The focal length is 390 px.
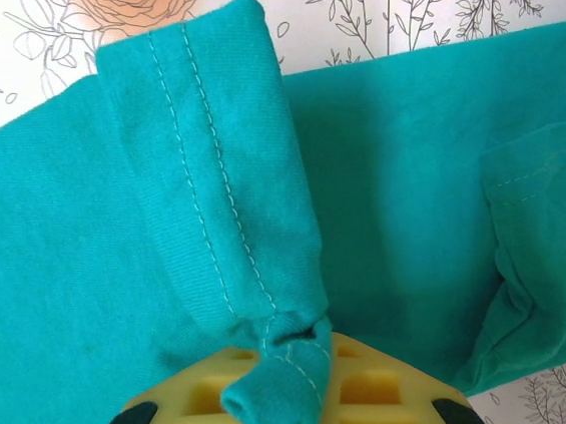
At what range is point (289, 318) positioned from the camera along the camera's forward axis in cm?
7.4

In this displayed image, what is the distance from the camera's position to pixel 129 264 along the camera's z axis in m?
0.098

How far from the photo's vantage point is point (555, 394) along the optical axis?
0.195 m

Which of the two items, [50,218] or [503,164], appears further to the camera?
[503,164]

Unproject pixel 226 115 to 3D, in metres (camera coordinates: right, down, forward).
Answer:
(-0.011, -0.019, 0.075)

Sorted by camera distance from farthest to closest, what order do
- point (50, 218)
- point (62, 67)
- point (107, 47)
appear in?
1. point (62, 67)
2. point (50, 218)
3. point (107, 47)

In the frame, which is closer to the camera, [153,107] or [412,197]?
[153,107]

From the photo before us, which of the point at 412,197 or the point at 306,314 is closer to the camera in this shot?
the point at 306,314

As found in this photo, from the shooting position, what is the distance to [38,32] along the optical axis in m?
0.131

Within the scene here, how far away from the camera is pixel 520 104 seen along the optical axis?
152 millimetres

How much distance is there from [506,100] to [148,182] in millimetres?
141

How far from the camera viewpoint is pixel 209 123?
0.074 m

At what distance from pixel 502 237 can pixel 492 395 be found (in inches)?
3.66

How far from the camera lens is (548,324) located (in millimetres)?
135

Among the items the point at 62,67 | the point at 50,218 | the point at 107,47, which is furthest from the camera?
the point at 62,67

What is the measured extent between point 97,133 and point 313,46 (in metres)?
0.088

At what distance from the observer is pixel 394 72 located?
0.144 m

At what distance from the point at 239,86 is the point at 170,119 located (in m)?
0.015

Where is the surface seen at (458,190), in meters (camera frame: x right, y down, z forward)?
(0.067, -0.008, 0.149)

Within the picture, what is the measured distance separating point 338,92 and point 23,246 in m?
0.110

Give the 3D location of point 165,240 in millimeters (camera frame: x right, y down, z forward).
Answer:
(-23, 5, 76)

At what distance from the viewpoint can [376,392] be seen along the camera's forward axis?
7.1 cm

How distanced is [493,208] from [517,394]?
10.7 centimetres
